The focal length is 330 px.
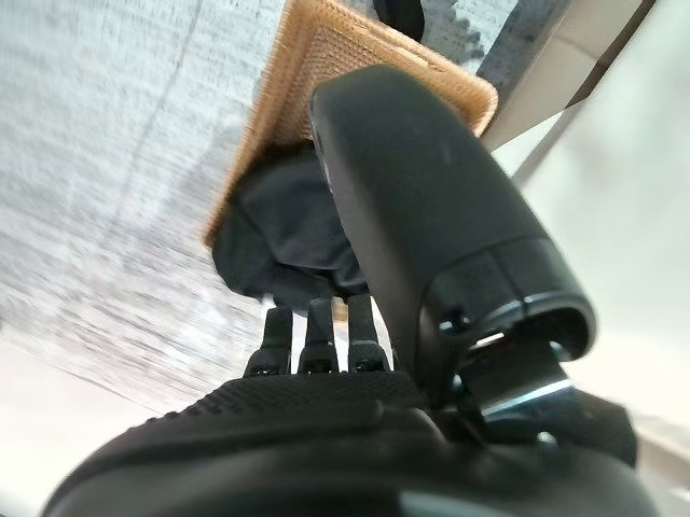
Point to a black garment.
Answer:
(275, 232)

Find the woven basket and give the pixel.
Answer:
[323, 65]

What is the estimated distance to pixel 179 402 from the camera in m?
1.19
